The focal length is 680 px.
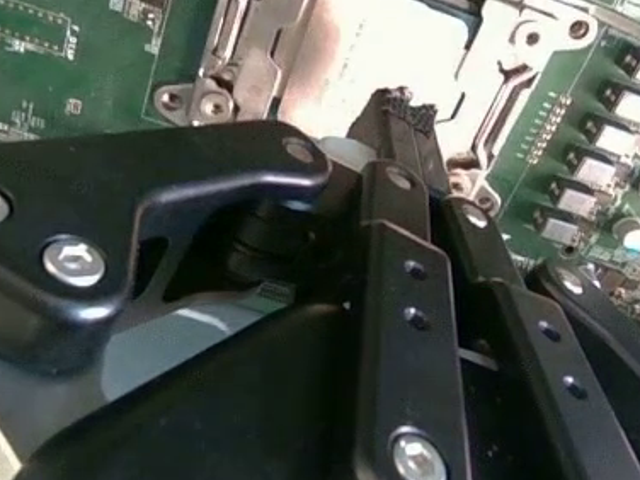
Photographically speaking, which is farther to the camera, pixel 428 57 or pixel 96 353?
pixel 428 57

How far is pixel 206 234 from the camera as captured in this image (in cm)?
10.8

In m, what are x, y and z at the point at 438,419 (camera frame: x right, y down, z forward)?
(0.012, 0.018, 0.071)

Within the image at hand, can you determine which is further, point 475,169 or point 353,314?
point 475,169

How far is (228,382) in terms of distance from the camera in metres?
0.073

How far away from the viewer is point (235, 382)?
7.4 centimetres

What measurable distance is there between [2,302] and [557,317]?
0.074m

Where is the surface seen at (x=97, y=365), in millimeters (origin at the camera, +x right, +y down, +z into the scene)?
(-25, 14, 77)

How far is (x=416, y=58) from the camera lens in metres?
0.166

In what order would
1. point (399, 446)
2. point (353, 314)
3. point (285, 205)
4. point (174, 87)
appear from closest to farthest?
point (399, 446), point (353, 314), point (285, 205), point (174, 87)

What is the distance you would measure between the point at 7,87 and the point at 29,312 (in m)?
0.139

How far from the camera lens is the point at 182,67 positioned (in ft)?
0.586

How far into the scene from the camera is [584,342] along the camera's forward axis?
108 millimetres

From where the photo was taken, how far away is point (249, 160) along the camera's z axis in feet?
0.342

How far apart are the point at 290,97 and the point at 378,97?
28mm

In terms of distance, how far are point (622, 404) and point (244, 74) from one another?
0.381 feet

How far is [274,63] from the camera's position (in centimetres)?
16.9

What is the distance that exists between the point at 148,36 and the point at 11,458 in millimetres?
133

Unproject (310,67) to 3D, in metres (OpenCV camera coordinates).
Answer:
(-0.002, -0.044, 0.169)

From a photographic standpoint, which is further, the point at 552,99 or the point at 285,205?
the point at 552,99

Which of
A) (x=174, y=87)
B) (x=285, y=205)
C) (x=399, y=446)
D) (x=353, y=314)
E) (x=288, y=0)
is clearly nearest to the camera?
(x=399, y=446)

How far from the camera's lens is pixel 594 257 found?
0.207 metres

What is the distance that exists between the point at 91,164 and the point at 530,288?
7.5 cm
